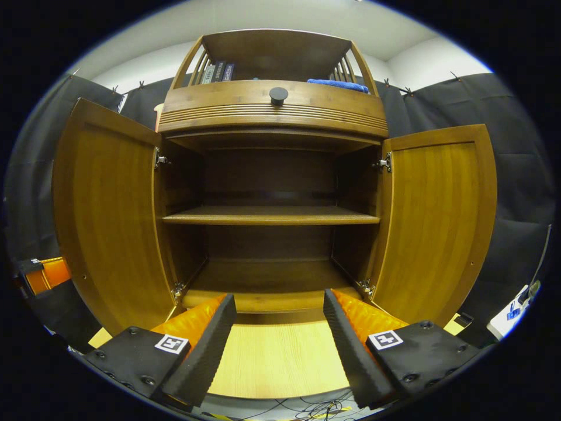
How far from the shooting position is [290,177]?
2.663 ft

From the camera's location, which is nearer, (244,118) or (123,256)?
(123,256)

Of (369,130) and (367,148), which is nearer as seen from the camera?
(369,130)

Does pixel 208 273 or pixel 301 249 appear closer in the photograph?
pixel 208 273

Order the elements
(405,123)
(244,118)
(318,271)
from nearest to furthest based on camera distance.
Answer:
(244,118) < (318,271) < (405,123)

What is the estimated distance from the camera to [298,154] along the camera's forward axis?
79.9 cm

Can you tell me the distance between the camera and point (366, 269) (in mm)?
529

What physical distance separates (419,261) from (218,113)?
0.584 meters

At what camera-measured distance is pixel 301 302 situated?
524 mm

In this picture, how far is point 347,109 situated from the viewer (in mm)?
385

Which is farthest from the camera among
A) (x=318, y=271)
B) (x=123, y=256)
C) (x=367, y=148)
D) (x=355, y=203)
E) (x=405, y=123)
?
(x=405, y=123)

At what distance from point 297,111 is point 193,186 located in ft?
1.526

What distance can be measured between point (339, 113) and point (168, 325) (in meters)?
0.510

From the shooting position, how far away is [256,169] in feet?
2.602

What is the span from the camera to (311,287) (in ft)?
2.044

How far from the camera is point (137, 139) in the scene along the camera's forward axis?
10.24 inches

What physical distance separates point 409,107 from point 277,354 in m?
1.794

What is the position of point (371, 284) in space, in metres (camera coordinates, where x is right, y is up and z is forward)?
(0.278, -0.252, 0.478)

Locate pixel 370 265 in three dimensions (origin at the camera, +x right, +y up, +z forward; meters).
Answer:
(0.276, -0.187, 0.499)

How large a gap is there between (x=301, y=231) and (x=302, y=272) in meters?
0.219

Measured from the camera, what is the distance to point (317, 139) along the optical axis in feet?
1.475

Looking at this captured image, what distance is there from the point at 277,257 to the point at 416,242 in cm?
66.2

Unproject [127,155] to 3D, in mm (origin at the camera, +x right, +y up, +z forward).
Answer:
(-279, 116, 241)
